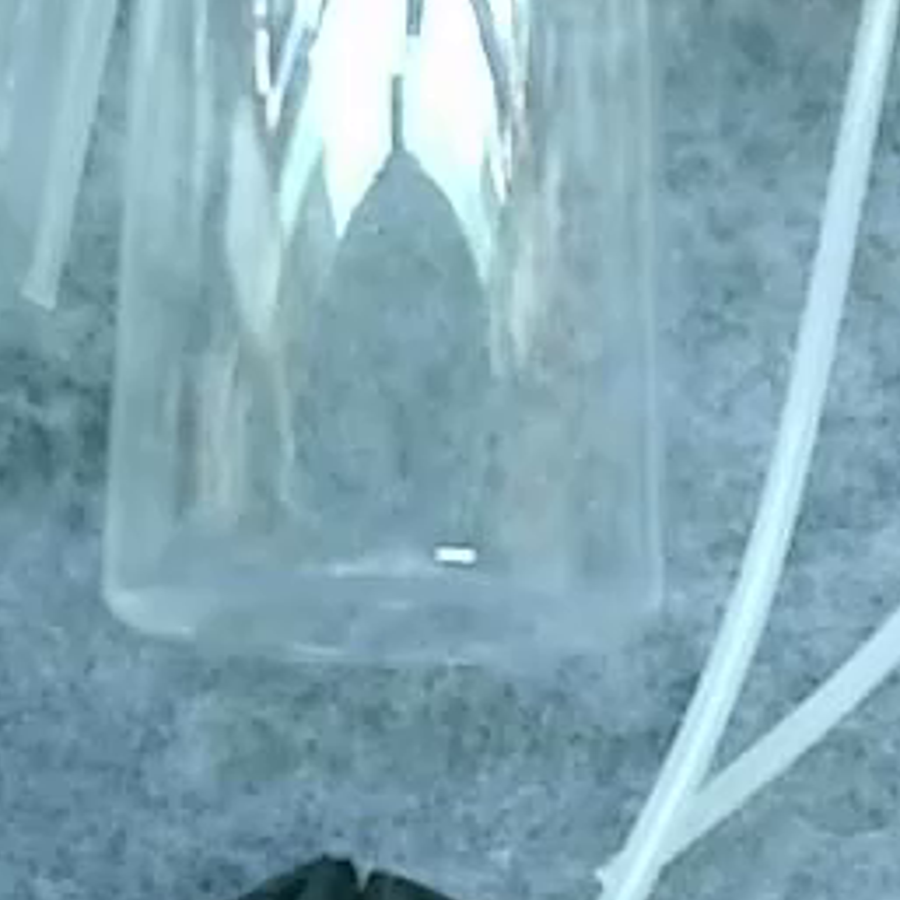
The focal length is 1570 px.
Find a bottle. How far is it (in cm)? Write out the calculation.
Pixel: (390, 400)
Endpoints: (127, 217), (649, 217)
Span in the image = 649 - 127 = 522 px
Real span: about 4.8 cm
Distance = focal length * real span / span in the image = 1570 * 4.8 / 522 = 14.4 cm
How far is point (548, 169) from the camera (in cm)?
14.4
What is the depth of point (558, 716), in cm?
13.7
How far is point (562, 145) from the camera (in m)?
0.145
